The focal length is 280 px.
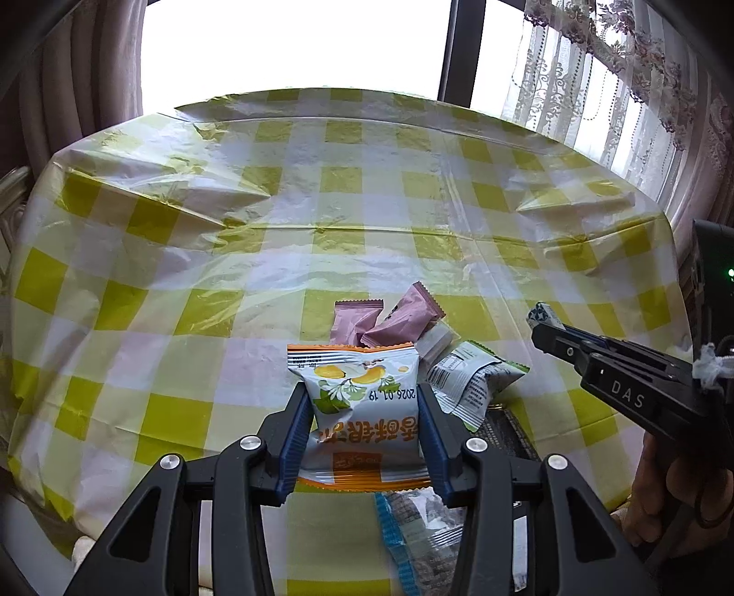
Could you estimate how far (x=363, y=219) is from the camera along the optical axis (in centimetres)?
31.7

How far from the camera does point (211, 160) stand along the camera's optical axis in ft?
1.035

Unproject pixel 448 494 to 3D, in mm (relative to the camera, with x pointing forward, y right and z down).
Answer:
(63, 23, 48)

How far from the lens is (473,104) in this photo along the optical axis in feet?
1.677

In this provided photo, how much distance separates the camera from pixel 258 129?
35.5 centimetres

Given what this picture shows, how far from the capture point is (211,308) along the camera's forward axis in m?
0.220

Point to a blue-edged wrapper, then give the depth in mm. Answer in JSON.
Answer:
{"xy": [413, 537], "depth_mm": 110}

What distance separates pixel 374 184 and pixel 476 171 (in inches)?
6.99

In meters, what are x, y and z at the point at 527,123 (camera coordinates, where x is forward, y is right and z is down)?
(0.494, 0.414, -0.483)

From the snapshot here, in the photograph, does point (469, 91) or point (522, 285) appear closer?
point (522, 285)

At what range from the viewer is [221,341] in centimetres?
20.0

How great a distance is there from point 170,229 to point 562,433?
420mm

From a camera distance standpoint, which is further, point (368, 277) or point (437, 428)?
point (368, 277)

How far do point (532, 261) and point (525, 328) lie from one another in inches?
5.07

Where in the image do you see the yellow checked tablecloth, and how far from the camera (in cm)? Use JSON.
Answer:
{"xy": [321, 220], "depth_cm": 31.2}

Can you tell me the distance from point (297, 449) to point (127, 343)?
0.208 metres

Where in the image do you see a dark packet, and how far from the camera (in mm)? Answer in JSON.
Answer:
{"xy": [505, 431], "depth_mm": 147}

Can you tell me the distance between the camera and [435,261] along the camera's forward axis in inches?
11.33

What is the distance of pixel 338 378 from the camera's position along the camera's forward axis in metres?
0.111

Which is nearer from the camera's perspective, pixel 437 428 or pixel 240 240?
pixel 437 428
